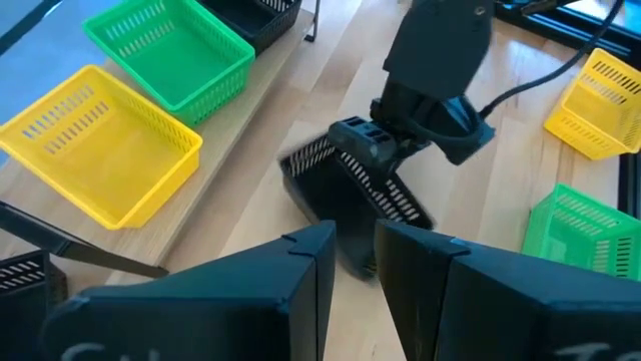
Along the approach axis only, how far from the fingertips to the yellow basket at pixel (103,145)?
About 10.3 inches
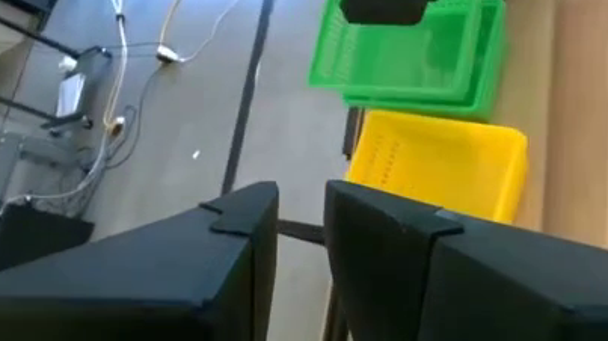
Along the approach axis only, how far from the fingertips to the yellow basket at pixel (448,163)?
About 14.3 inches
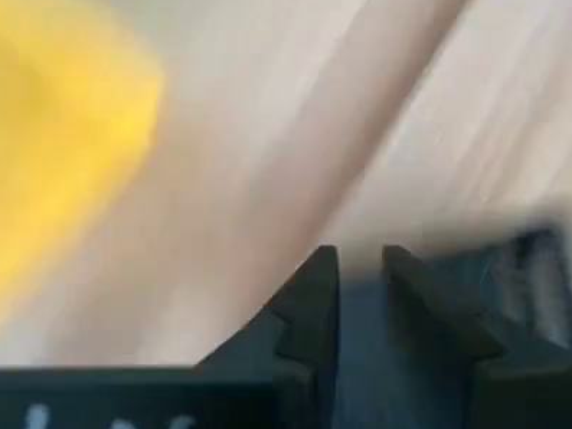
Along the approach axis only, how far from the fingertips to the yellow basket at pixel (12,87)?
About 5.8 inches
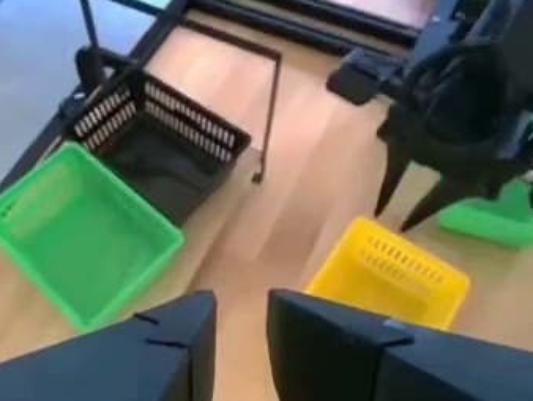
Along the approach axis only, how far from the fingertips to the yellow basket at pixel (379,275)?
About 14.9 inches
